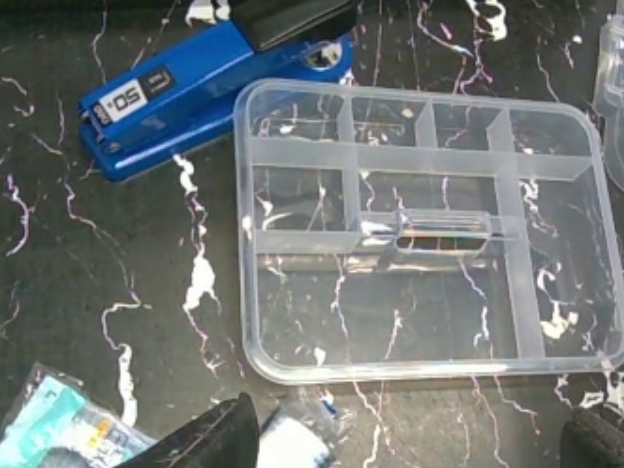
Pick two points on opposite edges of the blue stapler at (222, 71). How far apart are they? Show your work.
True size ~ 14.8 cm
Edges: (81, 138), (354, 9)
Size in the image = sqrt((354 - 81)**2 + (138 - 9)**2) = 302 px
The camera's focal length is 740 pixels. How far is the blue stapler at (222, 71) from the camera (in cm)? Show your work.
Distance = focal length * true size / size in the image = 740 * 14.8 / 302 = 36.3 cm
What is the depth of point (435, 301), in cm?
39.3
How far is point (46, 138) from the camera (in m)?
0.36
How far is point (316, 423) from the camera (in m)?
0.36
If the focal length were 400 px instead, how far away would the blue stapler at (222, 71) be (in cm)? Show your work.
Distance = focal length * true size / size in the image = 400 * 14.8 / 302 = 19.6 cm
